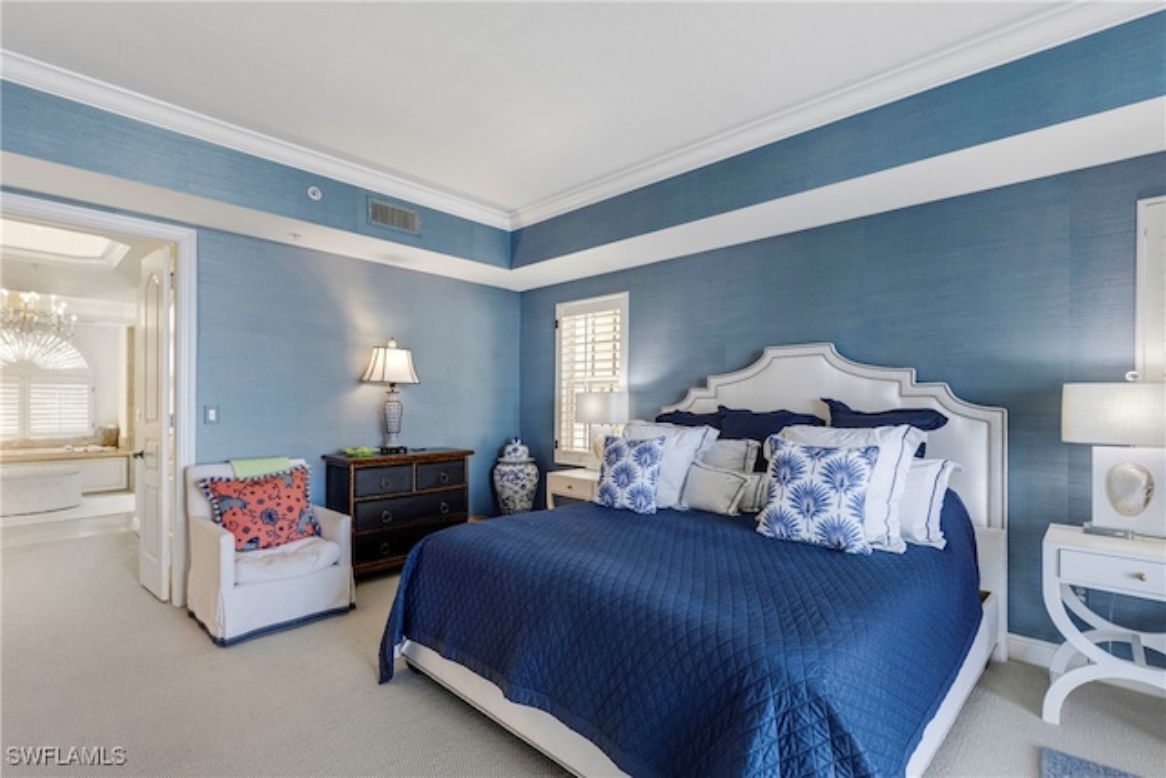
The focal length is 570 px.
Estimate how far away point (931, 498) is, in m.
2.467
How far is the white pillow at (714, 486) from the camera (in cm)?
298.9
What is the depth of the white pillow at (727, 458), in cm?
319.3
